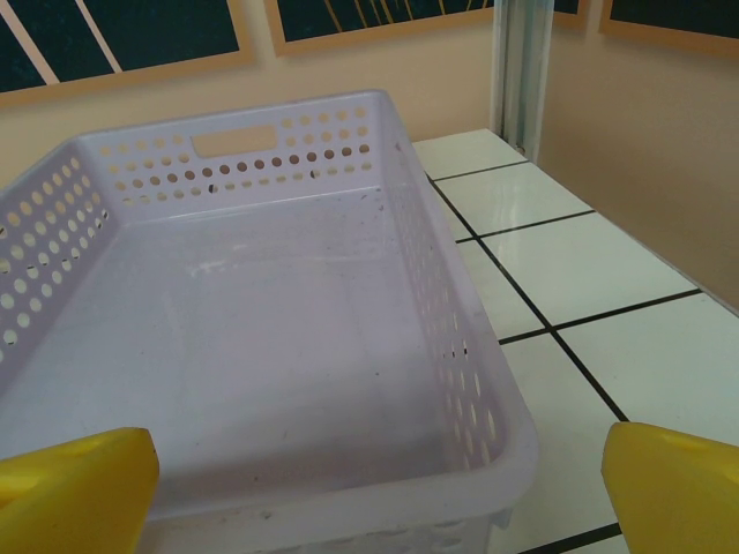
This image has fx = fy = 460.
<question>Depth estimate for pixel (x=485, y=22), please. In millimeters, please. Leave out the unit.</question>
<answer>452</answer>
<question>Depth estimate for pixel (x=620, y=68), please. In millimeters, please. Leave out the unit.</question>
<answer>358</answer>
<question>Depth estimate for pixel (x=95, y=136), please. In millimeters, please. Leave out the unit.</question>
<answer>355</answer>
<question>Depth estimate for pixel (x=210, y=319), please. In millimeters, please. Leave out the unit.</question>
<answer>282</answer>
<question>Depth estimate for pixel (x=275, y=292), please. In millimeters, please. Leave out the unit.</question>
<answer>295</answer>
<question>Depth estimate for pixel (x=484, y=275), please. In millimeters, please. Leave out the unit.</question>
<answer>290</answer>
